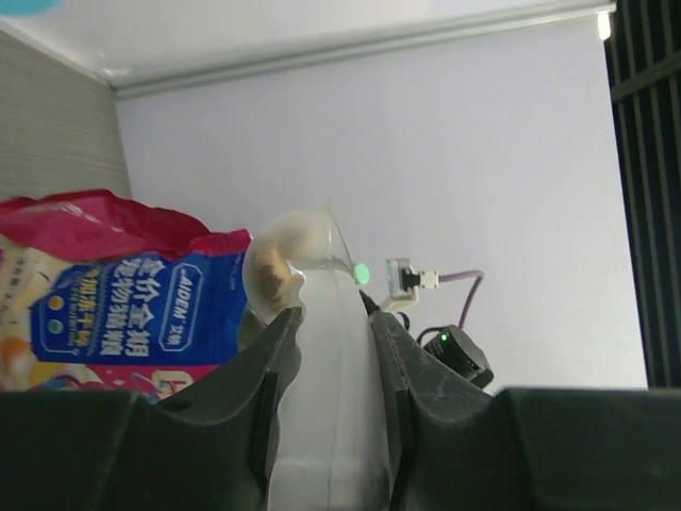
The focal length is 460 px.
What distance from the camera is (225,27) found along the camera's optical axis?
0.735m

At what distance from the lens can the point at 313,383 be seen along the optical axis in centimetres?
11.0

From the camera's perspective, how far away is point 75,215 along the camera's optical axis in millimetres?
448

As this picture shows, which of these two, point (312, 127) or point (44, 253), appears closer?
point (44, 253)

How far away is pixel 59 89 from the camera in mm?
677

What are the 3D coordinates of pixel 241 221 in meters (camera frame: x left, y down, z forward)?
(0.196, -0.066, 0.908)

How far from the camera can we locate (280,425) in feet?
0.295

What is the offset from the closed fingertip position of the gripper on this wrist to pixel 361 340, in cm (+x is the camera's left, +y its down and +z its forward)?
(-0.8, 0.5, -2.3)

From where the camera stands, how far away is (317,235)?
18.3 cm

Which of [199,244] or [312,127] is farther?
[312,127]

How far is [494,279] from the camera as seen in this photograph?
898mm

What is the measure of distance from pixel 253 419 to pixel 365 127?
34.27 inches

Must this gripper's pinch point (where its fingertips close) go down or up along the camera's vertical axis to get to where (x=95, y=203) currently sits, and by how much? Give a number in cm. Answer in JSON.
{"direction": "up", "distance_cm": 7.2}

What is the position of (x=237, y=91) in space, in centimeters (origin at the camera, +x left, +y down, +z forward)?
(20.0, -31.9, 89.2)

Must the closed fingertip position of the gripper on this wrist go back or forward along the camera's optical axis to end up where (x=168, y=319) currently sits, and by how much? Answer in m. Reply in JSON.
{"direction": "forward", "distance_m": 0.202}

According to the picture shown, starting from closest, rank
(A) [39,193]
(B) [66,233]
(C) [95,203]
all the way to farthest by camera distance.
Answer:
(B) [66,233]
(C) [95,203]
(A) [39,193]

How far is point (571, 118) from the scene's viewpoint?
87.8 centimetres

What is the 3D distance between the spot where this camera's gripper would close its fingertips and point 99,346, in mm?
287

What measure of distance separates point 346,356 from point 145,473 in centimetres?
8.4

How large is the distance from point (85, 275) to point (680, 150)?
2.628 meters

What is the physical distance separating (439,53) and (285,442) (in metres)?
0.920

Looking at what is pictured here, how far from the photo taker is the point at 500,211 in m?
0.890

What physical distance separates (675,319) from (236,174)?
7.980ft

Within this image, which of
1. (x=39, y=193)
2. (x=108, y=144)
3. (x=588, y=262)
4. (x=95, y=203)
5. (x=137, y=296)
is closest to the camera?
(x=137, y=296)

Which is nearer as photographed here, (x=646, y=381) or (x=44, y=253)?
(x=44, y=253)

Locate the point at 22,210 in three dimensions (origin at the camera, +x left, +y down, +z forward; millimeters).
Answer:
(318, -45, 458)

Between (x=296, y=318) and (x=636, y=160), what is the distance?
116.44 inches
